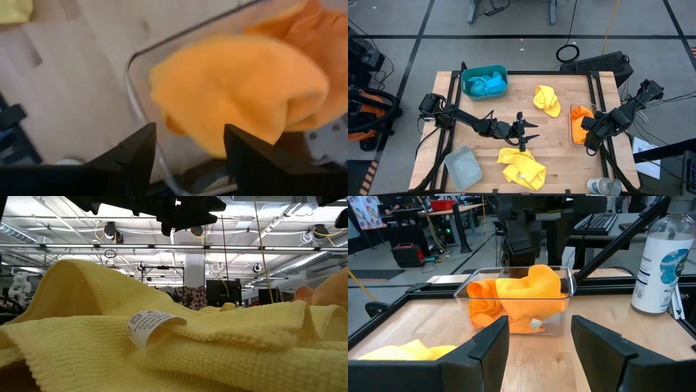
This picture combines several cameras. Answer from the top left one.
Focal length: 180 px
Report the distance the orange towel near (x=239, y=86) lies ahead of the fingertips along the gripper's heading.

0.047 m from the fingertips.

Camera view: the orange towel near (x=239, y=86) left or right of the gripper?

From what I can see, right.

